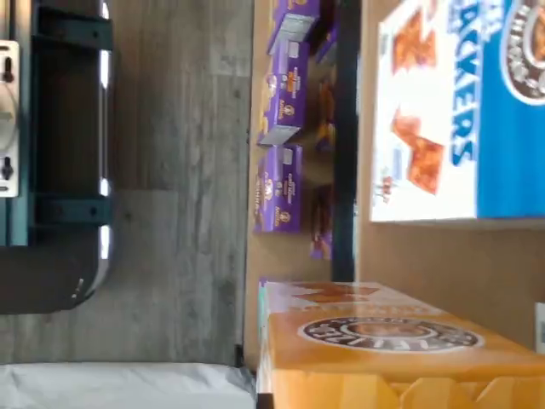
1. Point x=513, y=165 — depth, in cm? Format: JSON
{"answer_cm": 20.9}
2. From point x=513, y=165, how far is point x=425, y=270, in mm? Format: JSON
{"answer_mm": 171}
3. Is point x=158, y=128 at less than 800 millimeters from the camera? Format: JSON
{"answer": false}
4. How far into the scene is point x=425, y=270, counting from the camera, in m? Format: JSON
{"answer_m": 0.369}
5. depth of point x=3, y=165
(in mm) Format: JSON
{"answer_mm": 618}
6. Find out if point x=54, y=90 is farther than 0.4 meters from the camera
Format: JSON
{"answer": true}
